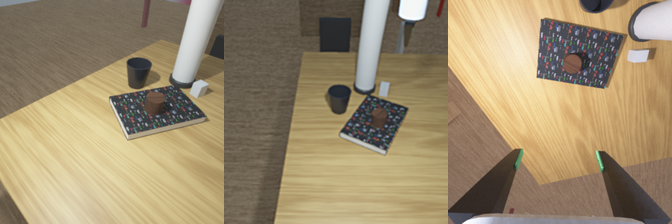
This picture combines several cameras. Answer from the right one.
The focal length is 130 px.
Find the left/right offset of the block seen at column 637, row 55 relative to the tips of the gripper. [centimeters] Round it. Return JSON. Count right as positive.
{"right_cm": 22}

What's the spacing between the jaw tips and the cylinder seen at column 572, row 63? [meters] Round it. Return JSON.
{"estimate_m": 0.28}

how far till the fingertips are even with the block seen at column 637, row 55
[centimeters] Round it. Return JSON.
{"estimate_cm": 30}

